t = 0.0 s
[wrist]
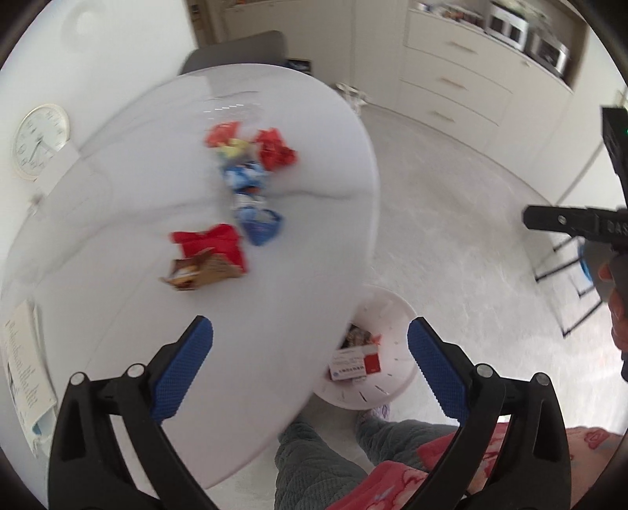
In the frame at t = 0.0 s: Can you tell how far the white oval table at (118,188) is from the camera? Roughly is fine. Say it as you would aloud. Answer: thirty-six centimetres
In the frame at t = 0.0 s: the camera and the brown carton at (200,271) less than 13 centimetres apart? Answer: no
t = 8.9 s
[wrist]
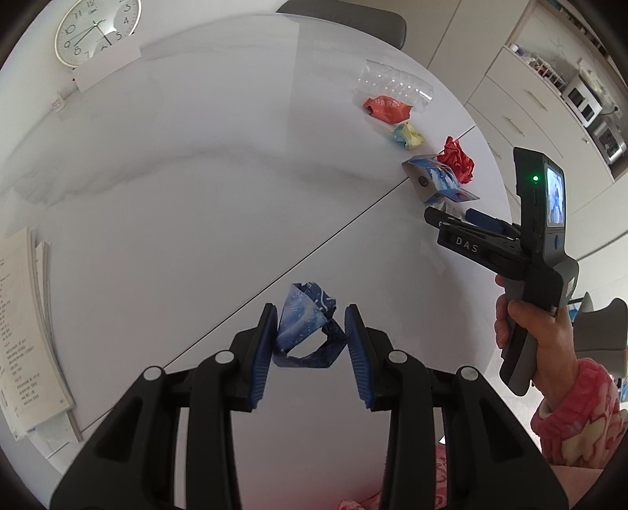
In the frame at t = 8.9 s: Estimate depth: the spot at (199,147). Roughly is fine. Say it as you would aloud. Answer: twenty-five centimetres
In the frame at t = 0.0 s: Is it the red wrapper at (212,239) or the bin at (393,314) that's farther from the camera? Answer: the bin
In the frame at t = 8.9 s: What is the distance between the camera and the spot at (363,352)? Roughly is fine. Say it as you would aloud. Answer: eight centimetres
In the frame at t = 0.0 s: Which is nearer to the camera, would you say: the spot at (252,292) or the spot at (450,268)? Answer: the spot at (252,292)
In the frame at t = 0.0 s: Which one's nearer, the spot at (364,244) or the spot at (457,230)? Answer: the spot at (364,244)
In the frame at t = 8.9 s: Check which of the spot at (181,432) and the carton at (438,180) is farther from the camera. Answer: the carton at (438,180)
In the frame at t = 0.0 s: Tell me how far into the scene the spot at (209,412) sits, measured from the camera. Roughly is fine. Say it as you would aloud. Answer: nineteen centimetres
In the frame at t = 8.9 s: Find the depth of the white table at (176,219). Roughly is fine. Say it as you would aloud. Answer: twenty-two centimetres
